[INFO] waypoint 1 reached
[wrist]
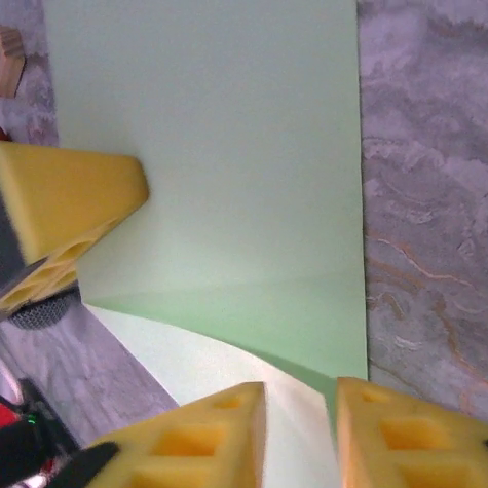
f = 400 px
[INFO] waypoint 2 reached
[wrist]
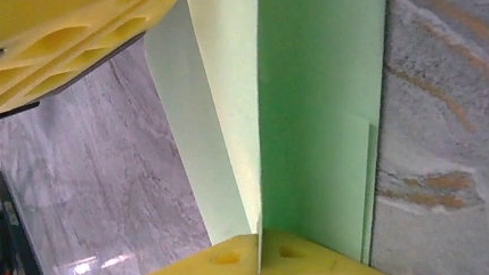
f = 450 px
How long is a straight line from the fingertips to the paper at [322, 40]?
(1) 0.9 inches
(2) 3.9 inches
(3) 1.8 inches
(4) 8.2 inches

(3)

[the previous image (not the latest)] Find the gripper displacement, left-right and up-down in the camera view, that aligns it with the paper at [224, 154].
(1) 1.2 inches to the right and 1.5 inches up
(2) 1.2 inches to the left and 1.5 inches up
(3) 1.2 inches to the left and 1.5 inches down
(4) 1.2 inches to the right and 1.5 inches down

(2)

